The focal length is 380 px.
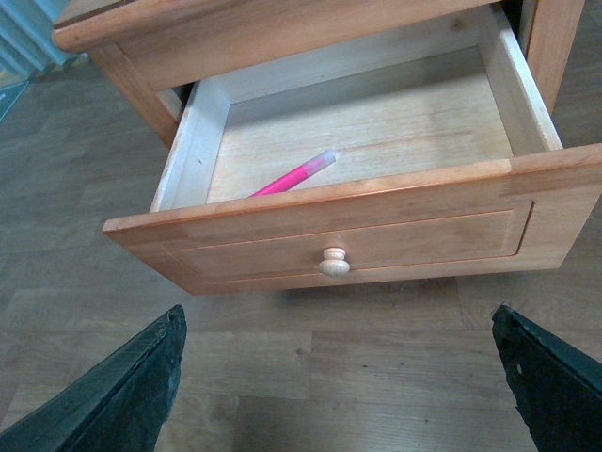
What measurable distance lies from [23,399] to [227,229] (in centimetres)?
79.3

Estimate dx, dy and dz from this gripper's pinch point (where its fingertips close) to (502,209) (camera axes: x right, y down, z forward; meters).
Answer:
(0.130, -0.037, 0.154)

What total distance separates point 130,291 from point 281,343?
404mm

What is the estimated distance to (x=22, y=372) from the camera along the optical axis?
0.818 m

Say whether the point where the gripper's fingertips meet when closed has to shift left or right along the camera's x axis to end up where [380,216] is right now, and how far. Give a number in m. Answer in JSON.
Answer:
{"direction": "right", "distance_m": 0.049}

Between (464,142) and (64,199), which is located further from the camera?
(64,199)

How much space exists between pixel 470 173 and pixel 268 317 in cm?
52.4

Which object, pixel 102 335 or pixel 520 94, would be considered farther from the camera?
pixel 102 335

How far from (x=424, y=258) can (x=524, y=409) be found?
0.237 m

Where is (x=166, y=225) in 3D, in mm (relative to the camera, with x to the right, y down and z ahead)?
(-107, -4, 297)

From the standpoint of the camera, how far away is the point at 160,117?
0.446m

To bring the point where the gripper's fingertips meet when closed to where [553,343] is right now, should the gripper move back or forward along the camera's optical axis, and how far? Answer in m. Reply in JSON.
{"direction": "back", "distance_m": 0.019}

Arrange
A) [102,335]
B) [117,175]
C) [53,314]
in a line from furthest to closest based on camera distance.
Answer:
[117,175], [53,314], [102,335]

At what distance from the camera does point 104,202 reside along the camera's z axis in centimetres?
105.5

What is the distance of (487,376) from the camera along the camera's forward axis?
52.3 cm

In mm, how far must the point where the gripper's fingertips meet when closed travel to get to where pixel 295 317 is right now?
585

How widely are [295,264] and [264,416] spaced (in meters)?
0.372

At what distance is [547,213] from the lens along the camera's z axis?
254 mm

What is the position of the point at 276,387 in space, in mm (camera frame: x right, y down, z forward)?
(-42, 258, 615)

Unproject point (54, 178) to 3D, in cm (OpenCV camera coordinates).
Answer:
(-81.5, -17.3, 122.3)

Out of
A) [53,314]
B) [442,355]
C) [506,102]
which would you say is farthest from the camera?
[53,314]

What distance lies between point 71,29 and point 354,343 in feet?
1.792

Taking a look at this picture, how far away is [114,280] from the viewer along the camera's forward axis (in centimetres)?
87.7

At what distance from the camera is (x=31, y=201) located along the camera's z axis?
1190 mm

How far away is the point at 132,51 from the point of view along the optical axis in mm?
373

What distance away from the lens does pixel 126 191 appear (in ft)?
3.446
